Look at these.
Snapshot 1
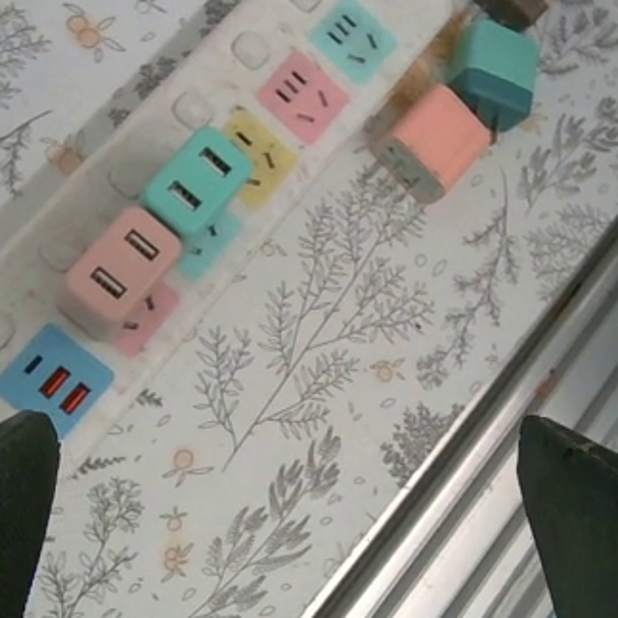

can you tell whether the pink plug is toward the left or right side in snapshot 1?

Right.

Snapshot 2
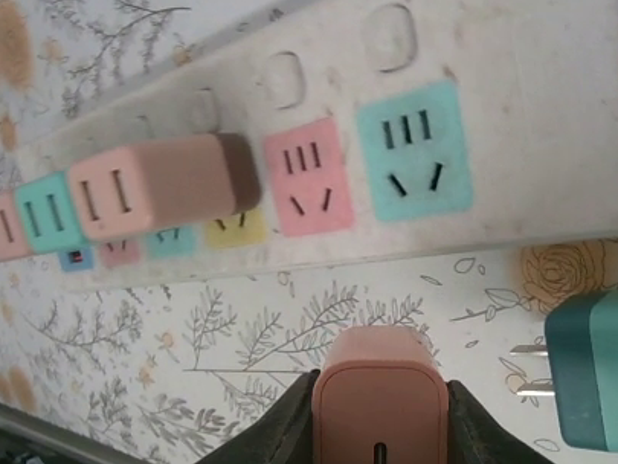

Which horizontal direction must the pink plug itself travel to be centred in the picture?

Right.

